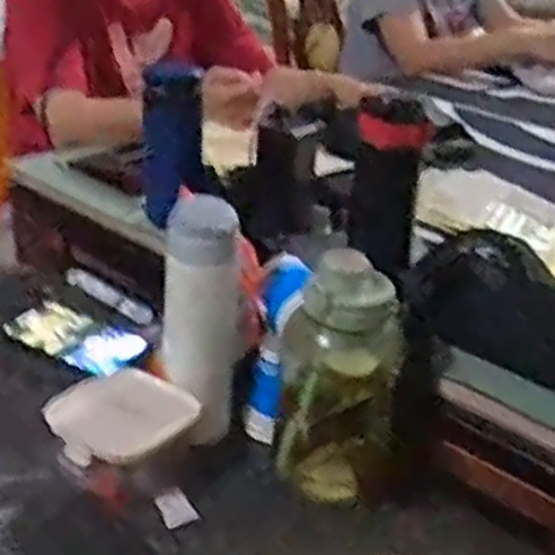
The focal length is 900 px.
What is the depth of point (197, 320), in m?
0.779
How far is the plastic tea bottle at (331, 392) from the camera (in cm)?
75.5
